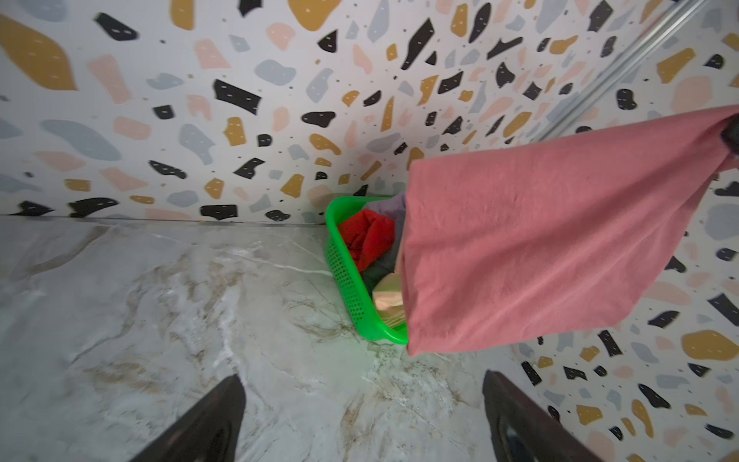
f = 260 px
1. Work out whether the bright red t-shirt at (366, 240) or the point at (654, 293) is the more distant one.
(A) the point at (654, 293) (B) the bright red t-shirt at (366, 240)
(A)
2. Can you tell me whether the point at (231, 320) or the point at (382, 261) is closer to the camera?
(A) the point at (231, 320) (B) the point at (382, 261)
(A)
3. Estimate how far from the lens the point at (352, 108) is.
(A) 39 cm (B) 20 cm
(A)
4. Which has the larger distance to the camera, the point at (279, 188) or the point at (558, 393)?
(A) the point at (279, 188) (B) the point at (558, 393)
(B)
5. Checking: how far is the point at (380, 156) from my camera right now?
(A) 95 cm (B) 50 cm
(B)
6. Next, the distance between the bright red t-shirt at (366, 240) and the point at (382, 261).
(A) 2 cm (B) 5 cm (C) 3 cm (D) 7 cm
(B)
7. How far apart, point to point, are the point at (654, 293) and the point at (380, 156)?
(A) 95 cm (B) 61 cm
(B)
